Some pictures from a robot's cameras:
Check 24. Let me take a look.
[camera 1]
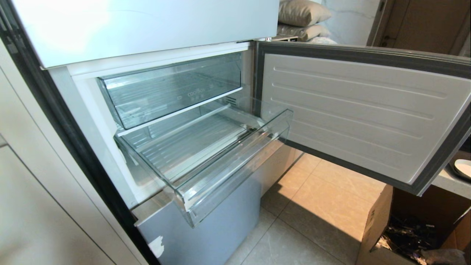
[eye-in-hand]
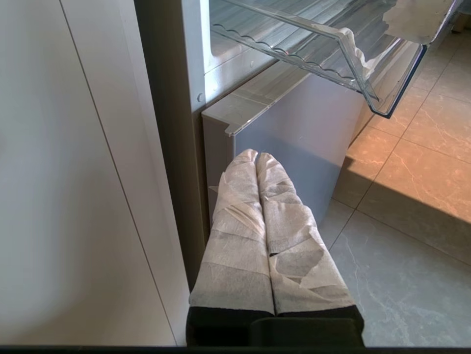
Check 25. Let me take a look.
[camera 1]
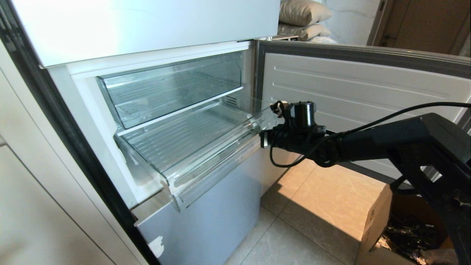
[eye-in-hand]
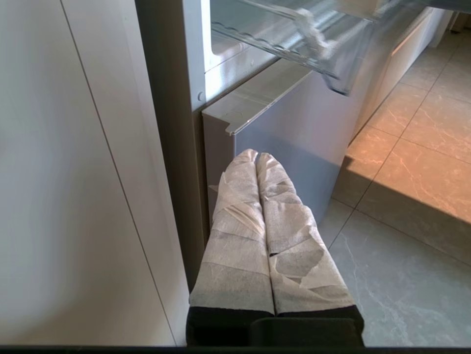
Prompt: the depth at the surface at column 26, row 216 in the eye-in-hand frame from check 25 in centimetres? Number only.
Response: 26.2

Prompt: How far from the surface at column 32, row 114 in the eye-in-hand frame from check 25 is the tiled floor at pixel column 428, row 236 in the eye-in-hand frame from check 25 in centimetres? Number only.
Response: 132.6

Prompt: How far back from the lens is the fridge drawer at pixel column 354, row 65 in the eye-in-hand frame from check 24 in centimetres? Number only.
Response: 31.9

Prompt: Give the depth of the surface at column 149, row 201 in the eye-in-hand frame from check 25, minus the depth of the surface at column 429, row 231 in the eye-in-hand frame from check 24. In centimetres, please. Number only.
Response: -81.3

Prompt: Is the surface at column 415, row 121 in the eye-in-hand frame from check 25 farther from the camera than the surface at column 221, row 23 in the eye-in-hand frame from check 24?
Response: yes

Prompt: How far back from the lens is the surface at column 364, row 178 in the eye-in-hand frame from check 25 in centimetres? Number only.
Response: 140.0

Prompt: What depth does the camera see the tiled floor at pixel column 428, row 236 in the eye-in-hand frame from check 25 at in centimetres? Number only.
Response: 120.1

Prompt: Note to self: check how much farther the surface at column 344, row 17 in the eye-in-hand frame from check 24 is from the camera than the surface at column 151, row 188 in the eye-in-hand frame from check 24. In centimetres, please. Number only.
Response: 23.6

